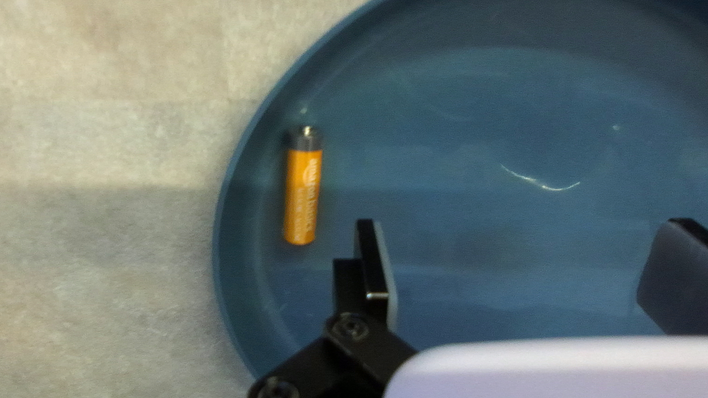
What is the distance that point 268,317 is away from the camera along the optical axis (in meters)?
0.232

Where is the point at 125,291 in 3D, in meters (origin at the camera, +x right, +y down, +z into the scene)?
(-0.111, 0.045, 0.225)

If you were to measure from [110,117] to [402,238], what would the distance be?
131mm

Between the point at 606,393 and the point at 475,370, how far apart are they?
0.061 ft

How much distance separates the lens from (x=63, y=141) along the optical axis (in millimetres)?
191

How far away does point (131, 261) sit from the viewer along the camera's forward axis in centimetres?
21.8

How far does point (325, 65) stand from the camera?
6.79 inches

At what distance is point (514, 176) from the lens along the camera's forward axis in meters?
0.201

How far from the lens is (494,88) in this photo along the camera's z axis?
18.5 cm

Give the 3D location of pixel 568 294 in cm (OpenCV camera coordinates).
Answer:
(9.9, 4.4, 22.9)

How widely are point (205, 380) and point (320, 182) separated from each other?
13.6cm

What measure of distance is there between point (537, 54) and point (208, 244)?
0.155m

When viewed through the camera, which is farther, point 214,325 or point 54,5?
point 214,325

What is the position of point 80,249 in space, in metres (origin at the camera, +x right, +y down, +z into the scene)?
(-0.126, 0.023, 0.214)

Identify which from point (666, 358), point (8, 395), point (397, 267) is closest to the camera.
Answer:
point (666, 358)

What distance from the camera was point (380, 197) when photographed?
204mm

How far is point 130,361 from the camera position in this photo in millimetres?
245

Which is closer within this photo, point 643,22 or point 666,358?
point 666,358

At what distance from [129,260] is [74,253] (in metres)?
0.025

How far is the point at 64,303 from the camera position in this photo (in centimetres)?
22.7

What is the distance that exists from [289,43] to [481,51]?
0.228 ft

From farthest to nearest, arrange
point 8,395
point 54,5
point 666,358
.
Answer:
point 8,395 → point 54,5 → point 666,358

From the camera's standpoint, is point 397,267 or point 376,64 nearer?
point 376,64
